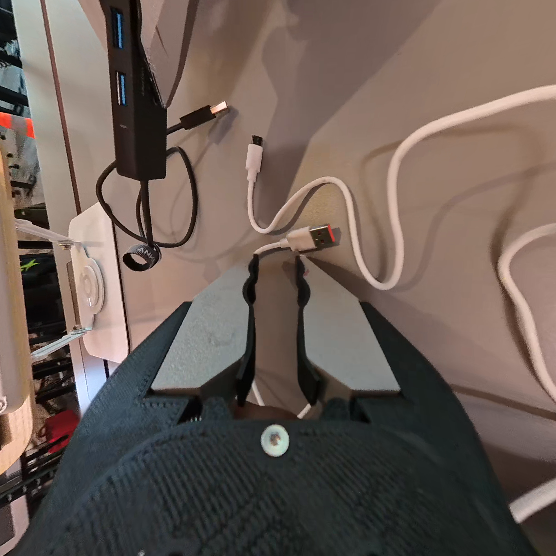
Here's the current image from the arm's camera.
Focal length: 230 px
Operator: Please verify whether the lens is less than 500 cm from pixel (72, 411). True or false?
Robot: True
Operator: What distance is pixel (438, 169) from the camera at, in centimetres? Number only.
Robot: 11.3
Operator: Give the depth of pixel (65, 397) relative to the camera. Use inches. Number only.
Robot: 118.4
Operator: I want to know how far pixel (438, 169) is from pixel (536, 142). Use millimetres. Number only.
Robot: 33
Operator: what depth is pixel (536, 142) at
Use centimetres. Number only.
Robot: 9.4
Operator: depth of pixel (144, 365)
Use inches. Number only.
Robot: 2.7
